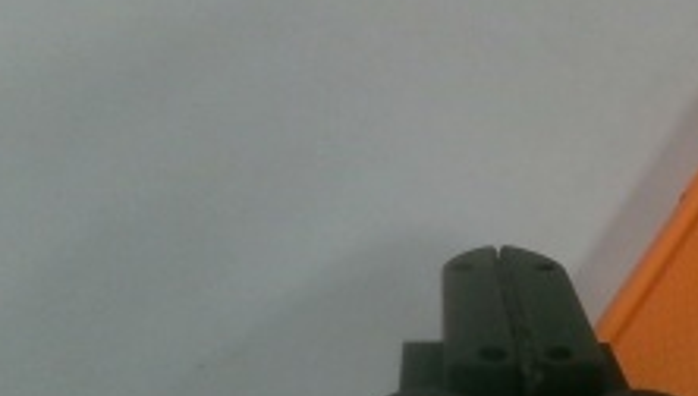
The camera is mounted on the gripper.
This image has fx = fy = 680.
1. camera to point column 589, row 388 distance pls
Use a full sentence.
The camera sees point column 589, row 388 at a depth of 7.1 centimeters.
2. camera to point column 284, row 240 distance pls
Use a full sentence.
The camera sees point column 284, row 240 at a depth of 12.8 centimeters.
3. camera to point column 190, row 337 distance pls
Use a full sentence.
The camera sees point column 190, row 337 at a depth of 12.0 centimeters.
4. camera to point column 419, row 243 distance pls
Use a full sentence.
The camera sees point column 419, row 243 at a depth of 12.7 centimeters.
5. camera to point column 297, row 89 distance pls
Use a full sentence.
The camera sees point column 297, row 89 at a depth of 14.3 centimeters.
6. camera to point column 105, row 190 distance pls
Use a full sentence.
The camera sees point column 105, row 190 at a depth of 13.3 centimeters.
